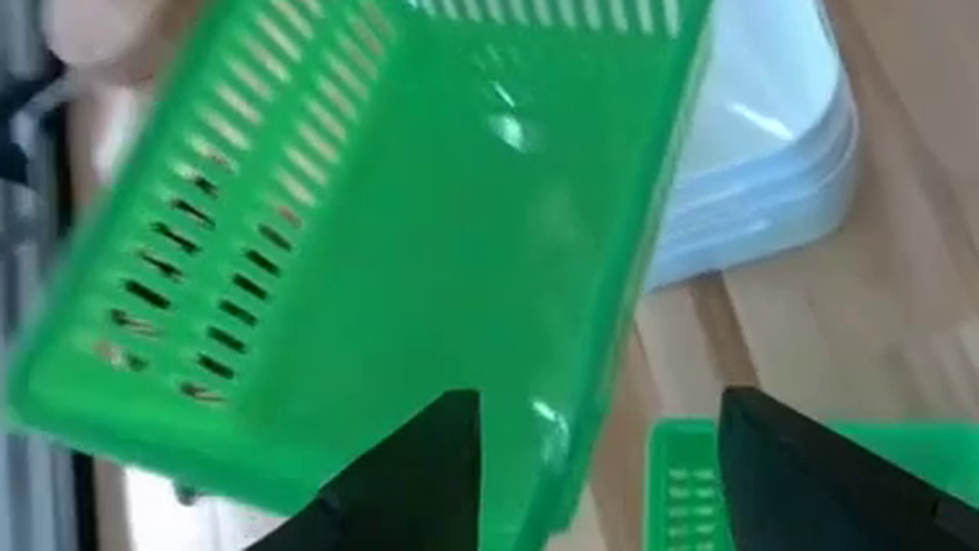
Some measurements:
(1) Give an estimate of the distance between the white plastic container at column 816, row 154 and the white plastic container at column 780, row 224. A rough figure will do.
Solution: It's about 59mm.
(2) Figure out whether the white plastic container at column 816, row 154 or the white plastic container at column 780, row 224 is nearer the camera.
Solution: The white plastic container at column 816, row 154 is closer.
